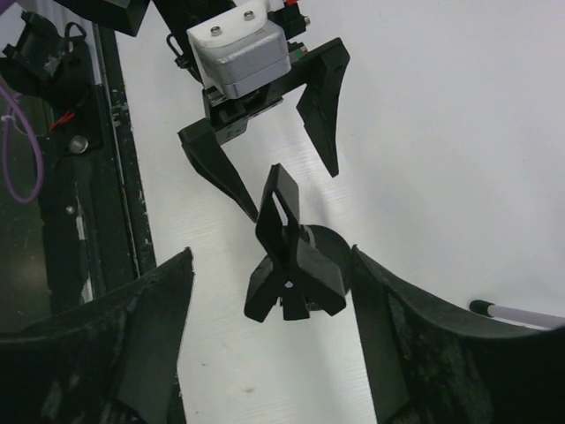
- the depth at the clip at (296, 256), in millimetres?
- About 157 mm
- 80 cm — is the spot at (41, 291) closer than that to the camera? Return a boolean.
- True
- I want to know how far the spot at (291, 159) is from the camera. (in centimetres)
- About 49.2 cm
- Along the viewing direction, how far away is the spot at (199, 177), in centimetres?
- About 49.9 cm
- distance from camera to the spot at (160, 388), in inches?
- About 4.3 in
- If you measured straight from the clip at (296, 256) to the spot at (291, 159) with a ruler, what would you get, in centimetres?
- About 34.8 cm
